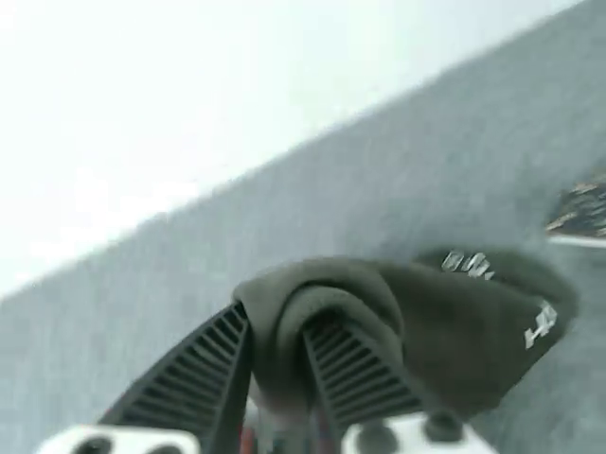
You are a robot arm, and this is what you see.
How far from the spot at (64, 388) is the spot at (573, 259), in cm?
49.4

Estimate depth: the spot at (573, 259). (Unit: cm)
36.8

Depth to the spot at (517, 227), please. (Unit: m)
0.397

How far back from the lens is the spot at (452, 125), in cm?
47.8

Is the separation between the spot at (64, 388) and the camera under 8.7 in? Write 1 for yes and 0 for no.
0

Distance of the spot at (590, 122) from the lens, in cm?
43.5

